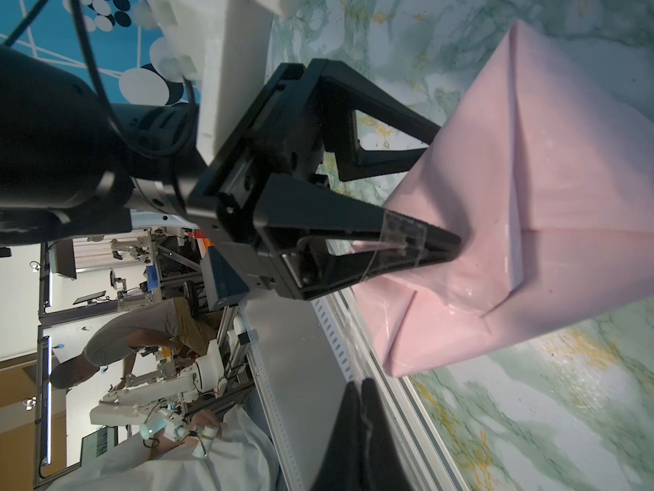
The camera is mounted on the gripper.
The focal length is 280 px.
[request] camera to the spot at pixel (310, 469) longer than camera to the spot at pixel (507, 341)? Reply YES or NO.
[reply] YES
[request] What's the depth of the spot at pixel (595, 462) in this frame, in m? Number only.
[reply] 0.176
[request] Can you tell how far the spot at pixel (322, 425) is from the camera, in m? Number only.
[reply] 0.506
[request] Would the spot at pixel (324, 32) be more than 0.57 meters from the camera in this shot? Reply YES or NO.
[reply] NO
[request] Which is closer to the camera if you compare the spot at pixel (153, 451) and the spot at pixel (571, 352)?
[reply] spot at pixel (571, 352)
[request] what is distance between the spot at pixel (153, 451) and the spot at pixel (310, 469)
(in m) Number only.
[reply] 0.588
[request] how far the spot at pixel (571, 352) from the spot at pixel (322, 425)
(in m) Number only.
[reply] 0.439
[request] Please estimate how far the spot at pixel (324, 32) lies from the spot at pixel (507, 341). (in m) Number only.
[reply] 0.417
